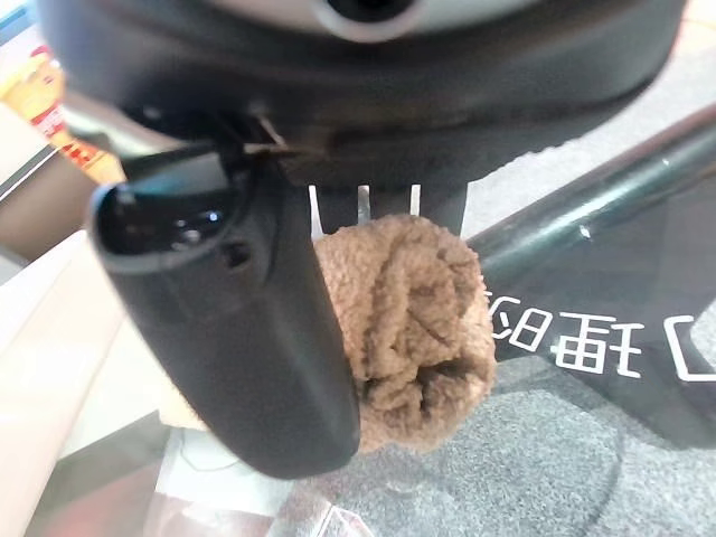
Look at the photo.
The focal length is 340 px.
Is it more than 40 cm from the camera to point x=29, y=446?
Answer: No
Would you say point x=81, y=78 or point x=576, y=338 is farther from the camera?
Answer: Point x=576, y=338
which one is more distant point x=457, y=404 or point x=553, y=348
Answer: Point x=553, y=348
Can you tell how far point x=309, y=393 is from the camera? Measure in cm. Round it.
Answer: Approximately 7 cm
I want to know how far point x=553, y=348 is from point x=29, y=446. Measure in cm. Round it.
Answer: Approximately 33 cm
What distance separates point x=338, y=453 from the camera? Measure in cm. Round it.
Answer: Approximately 8 cm
